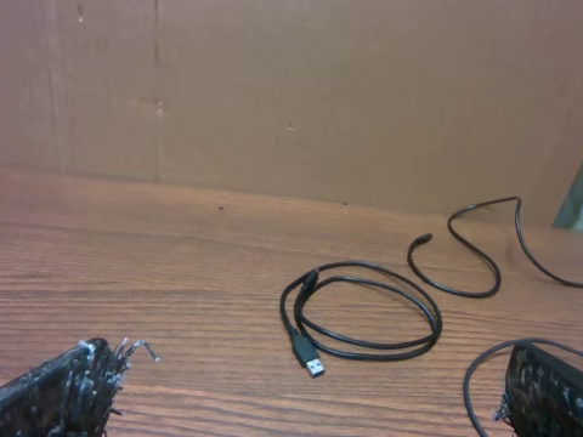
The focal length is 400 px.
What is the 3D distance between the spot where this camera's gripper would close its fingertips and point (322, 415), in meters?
0.23

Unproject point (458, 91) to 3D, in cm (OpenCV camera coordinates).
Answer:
(24.6, -18.7, 56.2)

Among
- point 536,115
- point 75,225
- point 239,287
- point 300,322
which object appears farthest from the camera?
point 536,115

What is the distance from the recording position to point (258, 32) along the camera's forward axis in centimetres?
53.8

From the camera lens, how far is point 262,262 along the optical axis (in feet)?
1.53

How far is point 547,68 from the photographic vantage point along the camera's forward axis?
0.54 meters

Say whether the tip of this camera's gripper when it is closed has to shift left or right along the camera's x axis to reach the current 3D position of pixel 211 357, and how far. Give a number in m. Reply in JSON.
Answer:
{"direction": "left", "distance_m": 0.071}

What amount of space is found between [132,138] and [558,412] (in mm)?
628

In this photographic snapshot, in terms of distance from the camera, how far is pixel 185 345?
34.1cm

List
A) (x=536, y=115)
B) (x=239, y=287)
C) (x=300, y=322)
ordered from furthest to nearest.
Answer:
(x=536, y=115)
(x=239, y=287)
(x=300, y=322)

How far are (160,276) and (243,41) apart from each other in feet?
1.10

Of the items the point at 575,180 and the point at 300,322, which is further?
the point at 575,180

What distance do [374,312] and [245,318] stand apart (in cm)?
13.3

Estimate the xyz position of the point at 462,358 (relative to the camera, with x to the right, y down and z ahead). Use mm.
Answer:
(159, 131, 357)

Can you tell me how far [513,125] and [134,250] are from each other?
562 millimetres

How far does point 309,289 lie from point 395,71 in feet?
1.12

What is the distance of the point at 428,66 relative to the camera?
548 millimetres

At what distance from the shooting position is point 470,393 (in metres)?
0.32

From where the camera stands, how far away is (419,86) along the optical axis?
0.56 metres

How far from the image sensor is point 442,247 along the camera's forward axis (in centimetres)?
55.0

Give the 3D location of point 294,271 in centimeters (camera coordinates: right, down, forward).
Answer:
(0.4, 6.1, 45.7)

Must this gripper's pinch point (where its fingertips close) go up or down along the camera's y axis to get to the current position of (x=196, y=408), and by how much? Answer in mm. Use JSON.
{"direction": "down", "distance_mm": 103}

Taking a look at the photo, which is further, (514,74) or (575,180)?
(575,180)

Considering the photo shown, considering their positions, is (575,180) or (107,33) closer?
(107,33)

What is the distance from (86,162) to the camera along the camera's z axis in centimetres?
62.3

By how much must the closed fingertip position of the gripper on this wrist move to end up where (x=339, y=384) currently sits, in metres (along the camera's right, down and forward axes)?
(0.033, 0.101, 0.224)

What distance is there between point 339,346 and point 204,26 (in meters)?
0.45
